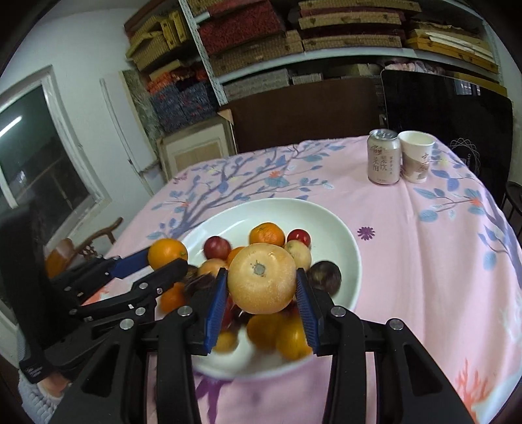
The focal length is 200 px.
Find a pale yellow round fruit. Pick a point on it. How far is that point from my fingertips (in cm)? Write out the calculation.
Where the fingertips would meet: pixel (263, 278), depth ≈ 12.9 cm
Pale yellow round fruit: pixel (261, 277), depth ≈ 10.4 cm
Ahead = object depth - fingertip depth = 10.4 - 12.9 = -2.5 cm
Right of the fingertips ≈ -0.2 cm
Down from the fingertips ≈ -0.7 cm
Total distance = √(ahead² + right² + down²) = √((-2.5)² + (-0.2)² + (-0.7)²) = 2.6 cm
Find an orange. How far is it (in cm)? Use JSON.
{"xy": [167, 252], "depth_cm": 16.0}
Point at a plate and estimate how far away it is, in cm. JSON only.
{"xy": [339, 234], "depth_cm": 23.1}
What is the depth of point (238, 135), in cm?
111.5
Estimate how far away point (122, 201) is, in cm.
113.1
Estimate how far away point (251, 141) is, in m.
1.119
